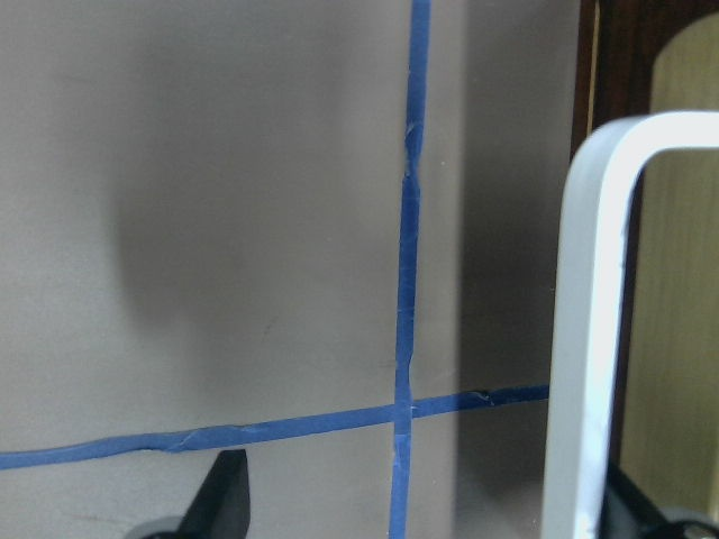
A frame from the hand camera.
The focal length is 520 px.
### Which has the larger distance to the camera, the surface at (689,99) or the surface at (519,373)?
the surface at (519,373)

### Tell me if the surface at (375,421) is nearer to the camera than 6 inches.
no

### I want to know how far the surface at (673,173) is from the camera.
6.7 inches

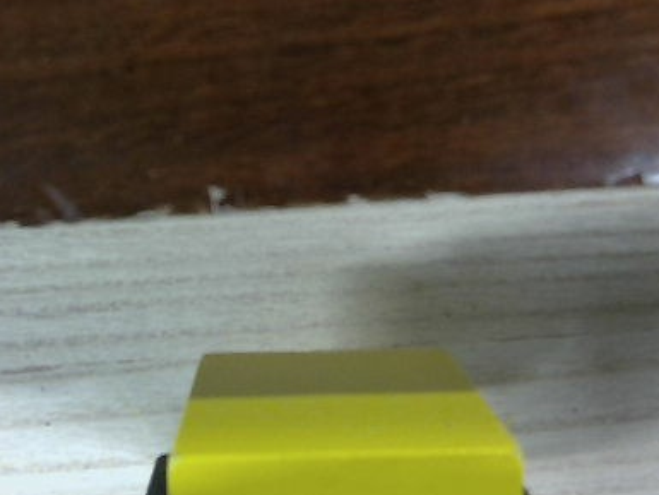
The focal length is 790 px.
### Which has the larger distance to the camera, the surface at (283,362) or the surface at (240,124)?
the surface at (283,362)

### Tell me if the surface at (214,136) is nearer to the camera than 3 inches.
no

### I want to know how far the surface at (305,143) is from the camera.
4.0 inches

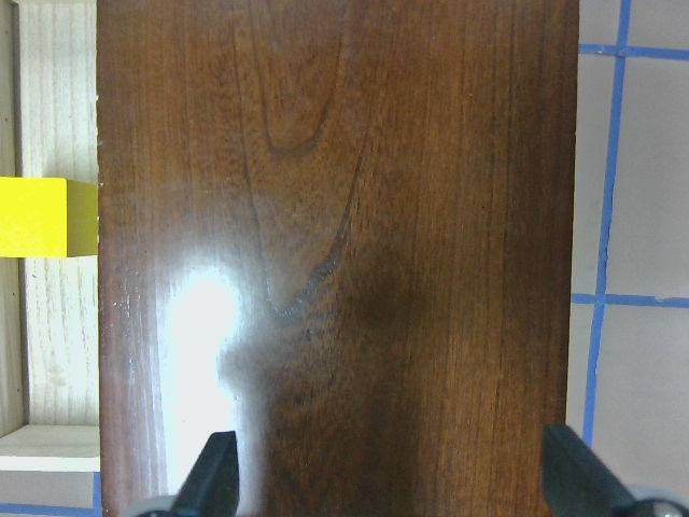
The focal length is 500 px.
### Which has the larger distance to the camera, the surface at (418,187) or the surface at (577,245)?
the surface at (577,245)

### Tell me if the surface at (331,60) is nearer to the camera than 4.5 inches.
no

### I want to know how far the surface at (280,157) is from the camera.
10.6 inches

